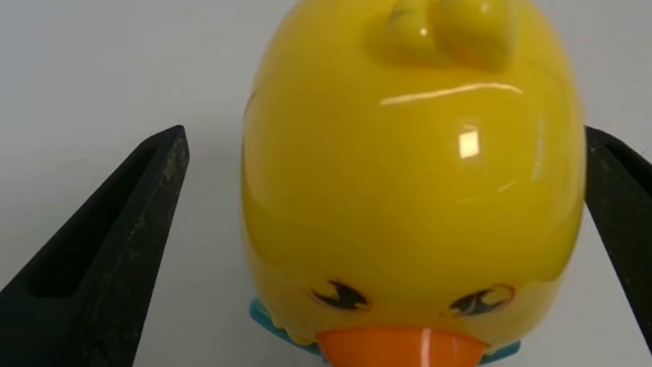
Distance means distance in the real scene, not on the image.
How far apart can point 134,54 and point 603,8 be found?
187 millimetres

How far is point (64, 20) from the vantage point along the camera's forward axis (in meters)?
0.213

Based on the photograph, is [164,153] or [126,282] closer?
[126,282]

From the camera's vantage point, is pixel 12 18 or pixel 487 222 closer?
pixel 487 222

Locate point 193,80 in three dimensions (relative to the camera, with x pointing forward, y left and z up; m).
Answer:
(0.198, 0.050, 0.040)

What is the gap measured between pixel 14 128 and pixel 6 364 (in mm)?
157

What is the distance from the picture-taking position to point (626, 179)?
98mm

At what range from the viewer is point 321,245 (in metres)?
0.065

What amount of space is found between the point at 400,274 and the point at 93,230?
0.181 ft

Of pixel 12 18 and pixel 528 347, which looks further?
pixel 12 18

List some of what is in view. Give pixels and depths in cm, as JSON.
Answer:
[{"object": "yellow duck toy", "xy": [416, 183], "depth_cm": 6.1}]

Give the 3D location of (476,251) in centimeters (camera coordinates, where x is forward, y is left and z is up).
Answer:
(6.3, -1.8, -0.8)

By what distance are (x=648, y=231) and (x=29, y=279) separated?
0.334 feet

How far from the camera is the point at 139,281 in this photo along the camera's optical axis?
0.303ft

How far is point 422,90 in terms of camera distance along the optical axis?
62 mm

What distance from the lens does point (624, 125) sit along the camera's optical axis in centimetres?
18.0

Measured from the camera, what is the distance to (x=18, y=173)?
18.7 centimetres

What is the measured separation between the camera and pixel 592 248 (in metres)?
0.164
